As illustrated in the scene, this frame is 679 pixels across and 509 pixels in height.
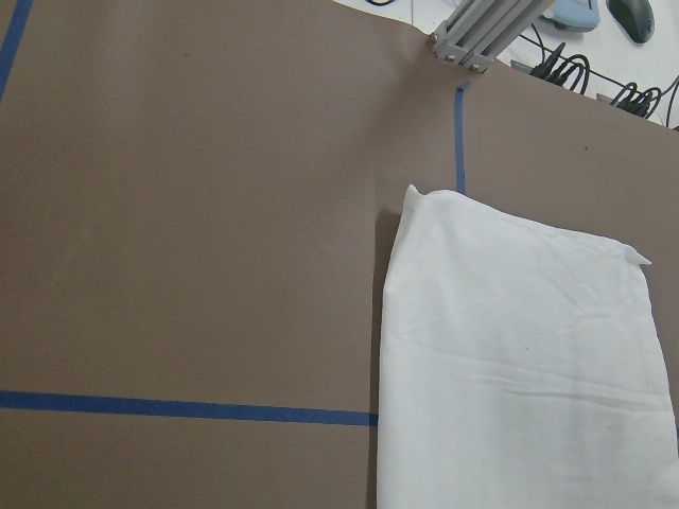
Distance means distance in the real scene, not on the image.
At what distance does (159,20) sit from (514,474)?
1.585 ft

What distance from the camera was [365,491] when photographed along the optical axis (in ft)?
1.192

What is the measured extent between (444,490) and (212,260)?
9.93 inches

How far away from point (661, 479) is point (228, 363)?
435mm

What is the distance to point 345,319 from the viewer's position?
39.9 cm

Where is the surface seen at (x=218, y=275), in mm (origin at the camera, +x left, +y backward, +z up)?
(91, -368, -13)

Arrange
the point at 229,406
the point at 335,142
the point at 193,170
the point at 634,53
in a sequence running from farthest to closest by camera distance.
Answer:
the point at 634,53
the point at 335,142
the point at 193,170
the point at 229,406

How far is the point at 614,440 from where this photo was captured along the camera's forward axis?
18.42 inches

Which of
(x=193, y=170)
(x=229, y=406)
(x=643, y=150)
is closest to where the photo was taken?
(x=229, y=406)

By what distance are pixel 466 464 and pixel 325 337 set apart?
0.509 feet

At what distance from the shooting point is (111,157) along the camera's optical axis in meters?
0.363

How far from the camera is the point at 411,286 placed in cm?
42.7

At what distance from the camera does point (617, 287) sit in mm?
533

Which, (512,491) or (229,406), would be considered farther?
(512,491)

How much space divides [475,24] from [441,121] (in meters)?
0.097

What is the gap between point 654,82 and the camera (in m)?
0.890

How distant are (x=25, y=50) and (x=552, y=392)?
0.519 meters

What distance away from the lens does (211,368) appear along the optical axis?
1.137ft

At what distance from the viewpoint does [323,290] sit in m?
0.399

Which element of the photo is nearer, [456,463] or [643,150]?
[456,463]

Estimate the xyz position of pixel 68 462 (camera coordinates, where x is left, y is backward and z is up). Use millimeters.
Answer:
(165, -298, -125)

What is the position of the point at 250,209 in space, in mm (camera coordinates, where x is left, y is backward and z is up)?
(71, -394, 38)
